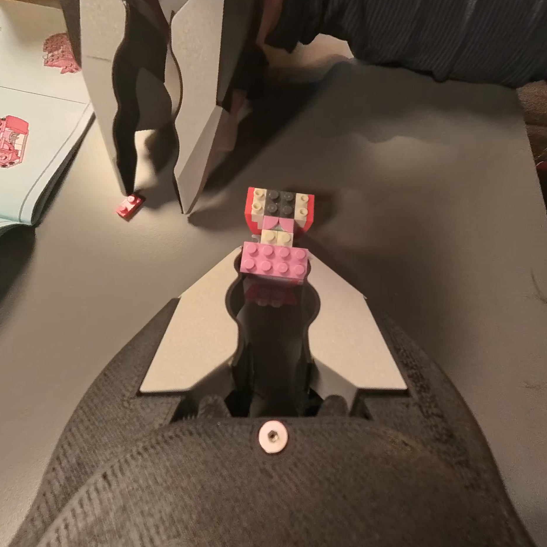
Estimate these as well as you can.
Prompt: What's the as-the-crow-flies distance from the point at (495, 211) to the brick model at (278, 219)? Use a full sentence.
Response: The brick model at (278, 219) lies at a distance from the point at (495, 211) of about 17.0 cm.

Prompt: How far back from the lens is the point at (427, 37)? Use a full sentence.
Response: The z-distance from the camera to the point at (427, 37) is 19.2 cm.

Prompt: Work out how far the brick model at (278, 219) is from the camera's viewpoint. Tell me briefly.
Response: The brick model at (278, 219) sits 12.2 cm from the camera.

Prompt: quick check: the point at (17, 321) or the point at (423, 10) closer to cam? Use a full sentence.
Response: In the comparison between the point at (17, 321) and the point at (423, 10), the closer to the camera is the point at (17, 321).

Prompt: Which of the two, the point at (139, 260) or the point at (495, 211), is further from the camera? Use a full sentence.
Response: Between the point at (139, 260) and the point at (495, 211), the more distant from the lens is the point at (495, 211).

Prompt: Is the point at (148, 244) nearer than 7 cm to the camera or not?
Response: No.

